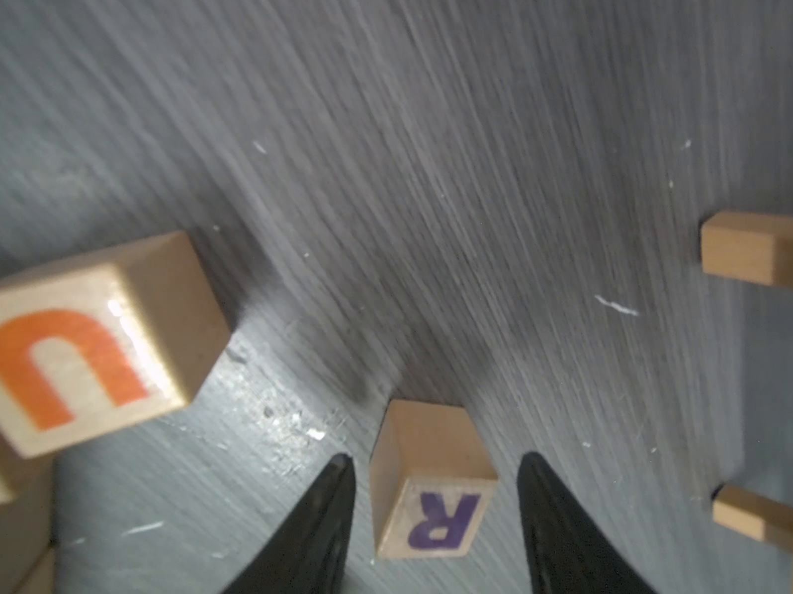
horizontal and vertical gripper correction for the block at (85, 346) - Left by 5.9 cm, up by 5.3 cm
